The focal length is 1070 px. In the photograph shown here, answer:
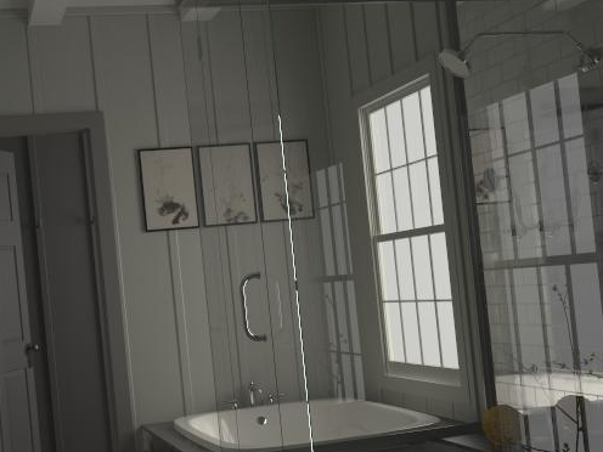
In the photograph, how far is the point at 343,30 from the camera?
3.25 m

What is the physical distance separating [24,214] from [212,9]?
11.8ft

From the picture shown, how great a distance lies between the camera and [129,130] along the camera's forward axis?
593cm

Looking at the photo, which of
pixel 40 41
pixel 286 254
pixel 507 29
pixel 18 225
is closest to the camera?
pixel 286 254

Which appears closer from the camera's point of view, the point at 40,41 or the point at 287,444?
the point at 287,444

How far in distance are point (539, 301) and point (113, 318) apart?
9.86 ft

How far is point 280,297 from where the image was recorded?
10.9 ft

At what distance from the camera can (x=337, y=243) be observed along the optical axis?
10.5 feet

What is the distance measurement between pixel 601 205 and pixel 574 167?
0.15 meters

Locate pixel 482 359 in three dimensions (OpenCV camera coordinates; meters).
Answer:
(0.55, 0.41, 3.31)

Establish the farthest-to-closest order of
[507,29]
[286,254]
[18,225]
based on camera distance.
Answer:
1. [18,225]
2. [507,29]
3. [286,254]

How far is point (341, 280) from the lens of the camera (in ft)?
10.5

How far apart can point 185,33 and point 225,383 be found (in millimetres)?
1385

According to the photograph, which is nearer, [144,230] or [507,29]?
[507,29]

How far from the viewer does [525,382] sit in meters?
3.35

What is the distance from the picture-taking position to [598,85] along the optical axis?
350 centimetres

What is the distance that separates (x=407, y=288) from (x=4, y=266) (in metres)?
3.57

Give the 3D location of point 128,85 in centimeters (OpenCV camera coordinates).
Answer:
(-96, -78, 595)

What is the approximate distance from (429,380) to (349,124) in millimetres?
809

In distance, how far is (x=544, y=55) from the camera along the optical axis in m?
3.45

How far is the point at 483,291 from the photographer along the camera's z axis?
3.33 meters

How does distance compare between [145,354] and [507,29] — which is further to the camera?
[145,354]

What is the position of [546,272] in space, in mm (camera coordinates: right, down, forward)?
(765, 147, 3398)
